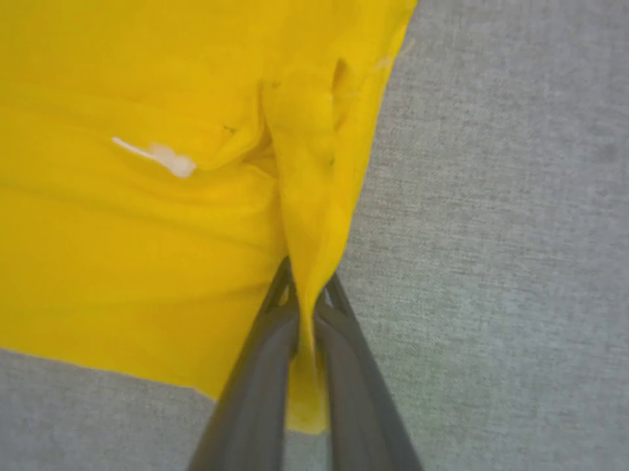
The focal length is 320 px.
Range to point x=152, y=114? Reply in plain English.

I'd say 0.091m.

Compute the norm of the vector from point x=109, y=278 to point x=408, y=234. Reply in plain English.

About 0.093m, straight-line.

Give me the depth of point x=140, y=346. Reply in plain English.

Approximately 0.100m.

Please determine how far apart point x=421, y=74 and point x=124, y=415 are. Reply in plain English.

My estimate is 0.146m.

What distance is point x=421, y=74 from the camera at? Reply in plain English.

I'd say 0.099m.

